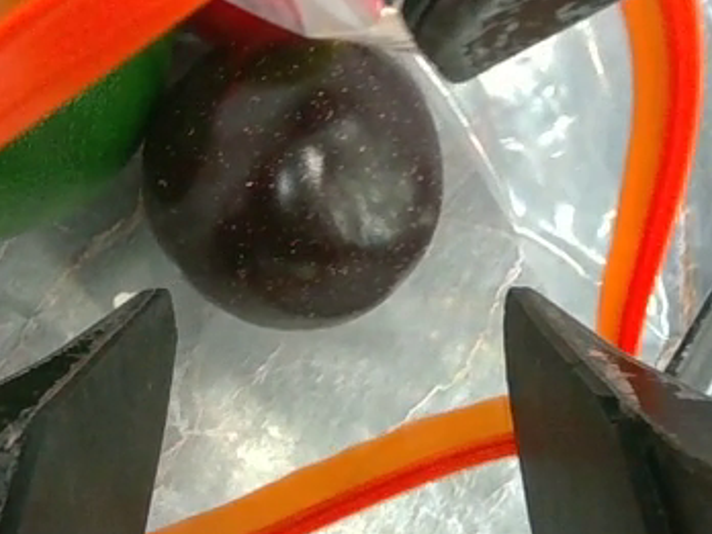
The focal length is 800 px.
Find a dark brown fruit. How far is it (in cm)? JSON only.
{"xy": [291, 203], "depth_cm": 15.3}
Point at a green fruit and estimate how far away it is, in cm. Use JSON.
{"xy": [29, 174], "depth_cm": 14.5}
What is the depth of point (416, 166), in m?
0.17
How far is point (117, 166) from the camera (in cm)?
16.8
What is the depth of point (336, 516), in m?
0.14
